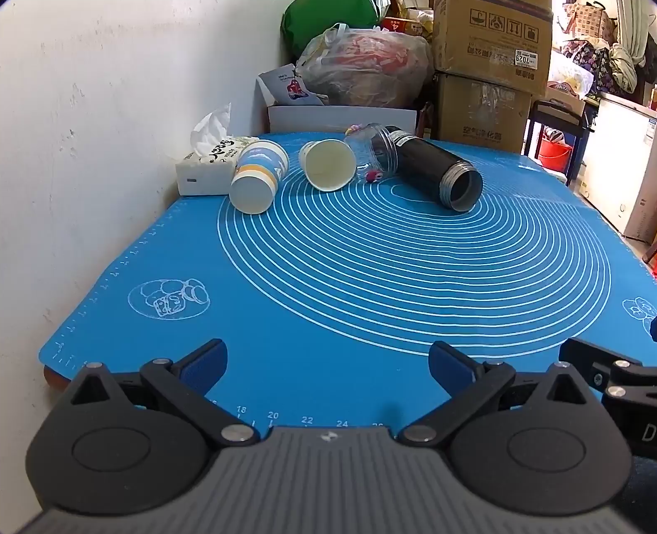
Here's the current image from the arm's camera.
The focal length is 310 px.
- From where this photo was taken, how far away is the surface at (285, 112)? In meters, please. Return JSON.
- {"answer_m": 0.69}
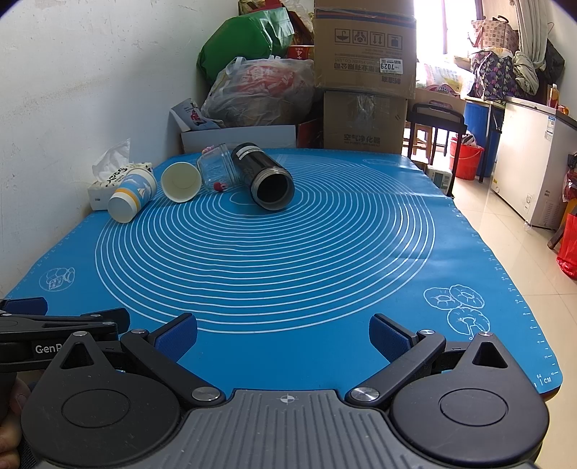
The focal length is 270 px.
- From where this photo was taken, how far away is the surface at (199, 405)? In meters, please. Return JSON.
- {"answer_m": 0.05}
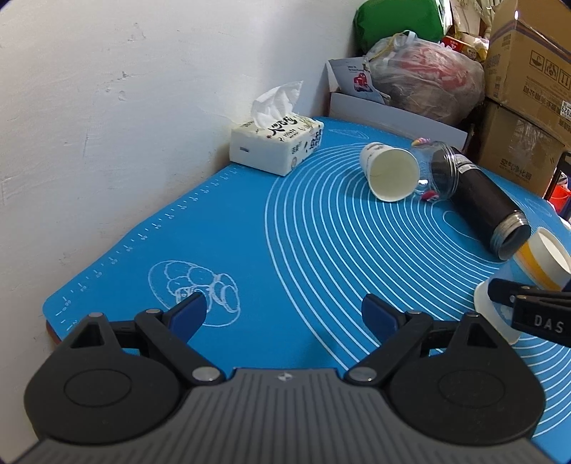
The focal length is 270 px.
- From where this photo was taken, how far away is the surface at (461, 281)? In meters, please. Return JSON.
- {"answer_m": 0.22}
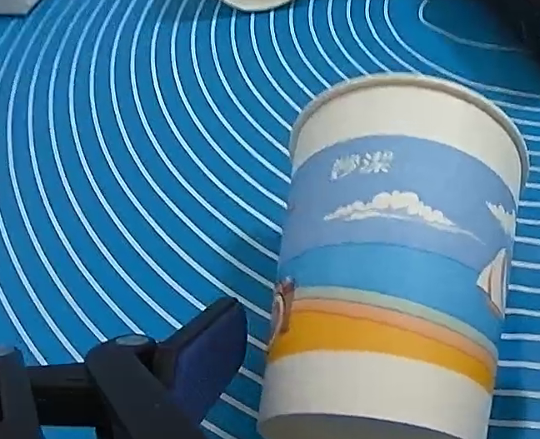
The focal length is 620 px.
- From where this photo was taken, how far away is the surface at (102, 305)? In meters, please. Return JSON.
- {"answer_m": 0.19}
